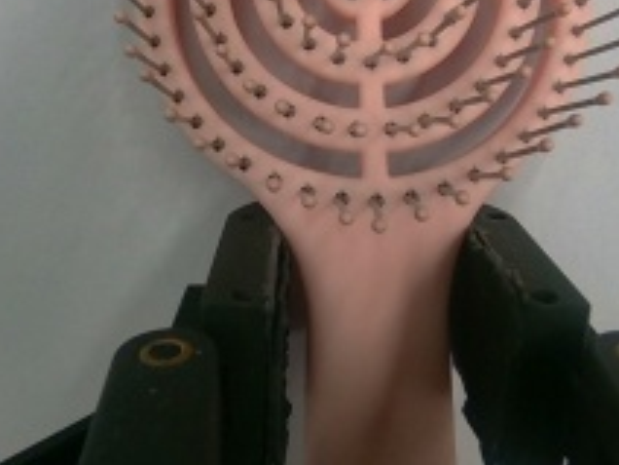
For pixel <544, 235> and the handle seen at <378, 355>, whose distance to the camera is larger?
=> pixel <544, 235>
How far is pixel <191, 24> from where the picture was taken? (Unit: inches) A rough figure will do. Just the number.
=> 3
which one closer to camera, pixel <97, 179> or pixel <494, 54>?
=> pixel <494, 54>
